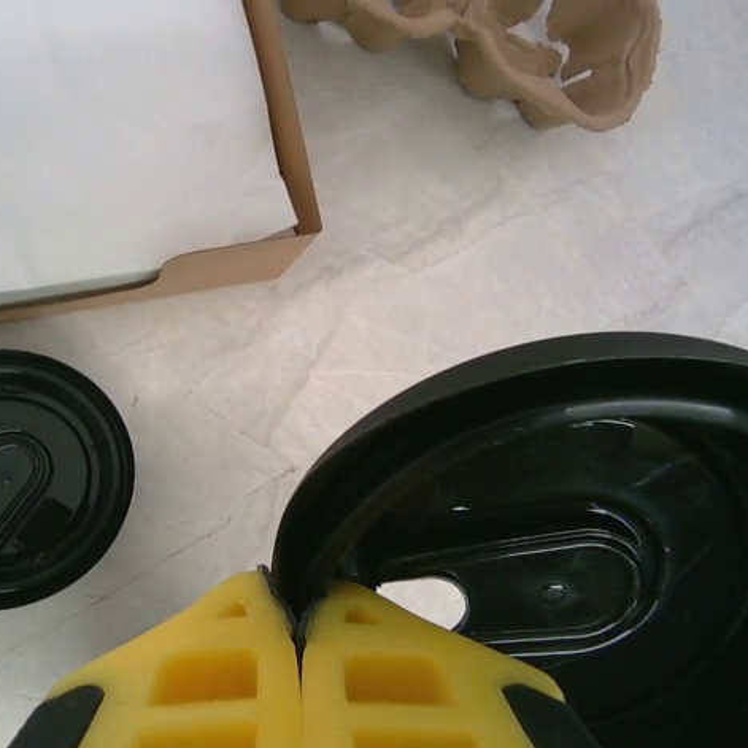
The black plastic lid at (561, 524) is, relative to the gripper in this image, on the right.
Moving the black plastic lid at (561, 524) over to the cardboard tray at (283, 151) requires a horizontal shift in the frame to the left.
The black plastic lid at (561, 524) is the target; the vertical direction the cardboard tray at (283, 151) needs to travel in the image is down.
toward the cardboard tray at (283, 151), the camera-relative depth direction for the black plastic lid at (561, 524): farther
